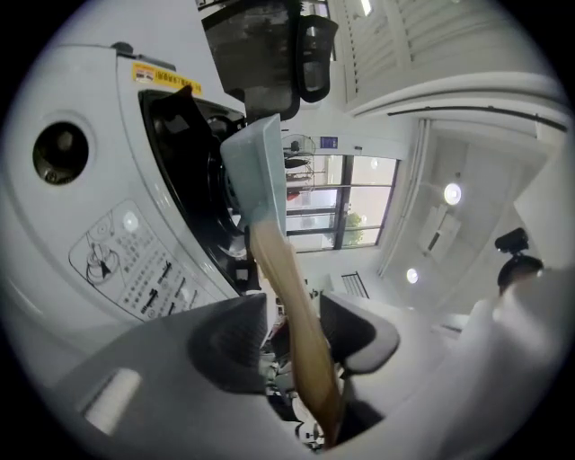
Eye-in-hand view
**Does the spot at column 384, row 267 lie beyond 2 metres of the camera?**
yep

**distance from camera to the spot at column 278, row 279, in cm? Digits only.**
8

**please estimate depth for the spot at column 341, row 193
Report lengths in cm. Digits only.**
392

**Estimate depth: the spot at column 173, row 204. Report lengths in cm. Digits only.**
7

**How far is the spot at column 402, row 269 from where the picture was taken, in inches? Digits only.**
168

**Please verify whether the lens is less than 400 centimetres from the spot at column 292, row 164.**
yep

